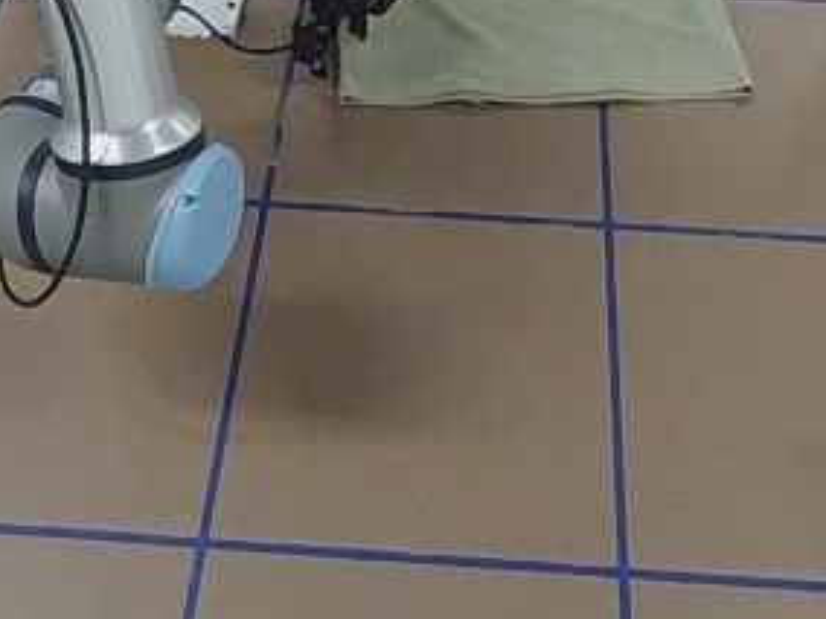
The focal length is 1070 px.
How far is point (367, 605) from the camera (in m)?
0.984
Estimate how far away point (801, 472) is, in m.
1.062
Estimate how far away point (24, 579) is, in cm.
100.0
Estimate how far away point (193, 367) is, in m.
1.126
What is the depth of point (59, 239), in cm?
82.6
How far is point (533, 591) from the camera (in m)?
0.993
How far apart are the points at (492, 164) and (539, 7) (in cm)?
28.3
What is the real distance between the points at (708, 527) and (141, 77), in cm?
67.2
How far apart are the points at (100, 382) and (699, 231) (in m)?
0.683
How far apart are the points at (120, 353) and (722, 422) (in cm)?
62.8
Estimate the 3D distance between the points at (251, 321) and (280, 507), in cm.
21.3
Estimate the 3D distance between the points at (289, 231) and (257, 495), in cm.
31.6
